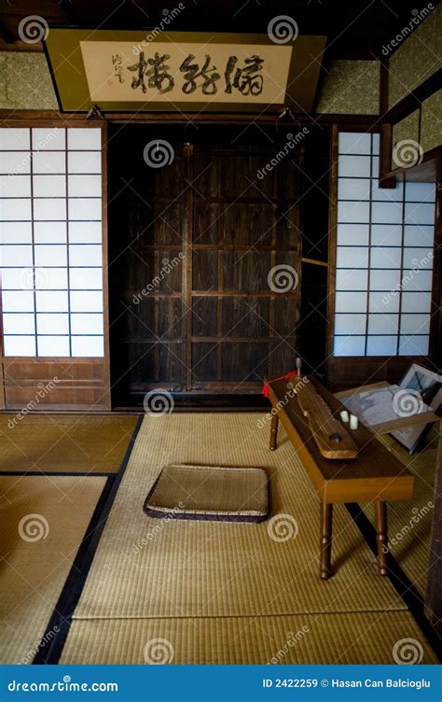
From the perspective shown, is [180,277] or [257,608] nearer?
[257,608]

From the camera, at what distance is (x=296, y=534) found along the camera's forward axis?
98.5 inches

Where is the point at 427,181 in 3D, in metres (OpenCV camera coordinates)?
(1.85, -1.51, 4.70)

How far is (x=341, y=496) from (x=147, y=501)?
43.2 inches

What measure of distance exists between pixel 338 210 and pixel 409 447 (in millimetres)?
2265

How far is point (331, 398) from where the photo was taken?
3168 millimetres

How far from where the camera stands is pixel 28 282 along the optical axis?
4.67 meters

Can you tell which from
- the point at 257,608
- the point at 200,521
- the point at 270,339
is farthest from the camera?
the point at 270,339

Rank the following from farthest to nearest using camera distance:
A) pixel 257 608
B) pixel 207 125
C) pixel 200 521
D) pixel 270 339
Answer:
pixel 270 339
pixel 207 125
pixel 200 521
pixel 257 608

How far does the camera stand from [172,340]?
538cm

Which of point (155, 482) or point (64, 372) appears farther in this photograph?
point (64, 372)

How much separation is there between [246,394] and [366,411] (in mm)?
1642

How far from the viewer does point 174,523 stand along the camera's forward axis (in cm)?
260

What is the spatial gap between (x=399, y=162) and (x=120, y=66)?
2372 mm

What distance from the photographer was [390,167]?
14.8 ft

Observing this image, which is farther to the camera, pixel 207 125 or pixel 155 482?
pixel 207 125

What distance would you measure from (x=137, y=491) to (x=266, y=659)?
1405mm

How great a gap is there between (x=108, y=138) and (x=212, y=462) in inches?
117

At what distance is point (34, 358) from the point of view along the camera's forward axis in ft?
15.4

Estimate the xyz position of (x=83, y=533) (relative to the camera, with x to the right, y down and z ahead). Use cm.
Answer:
(-66, 87, 251)

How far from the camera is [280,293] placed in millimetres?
5309

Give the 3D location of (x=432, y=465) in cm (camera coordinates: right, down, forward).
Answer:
(134, 72, 333)

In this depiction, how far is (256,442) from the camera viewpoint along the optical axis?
373 centimetres
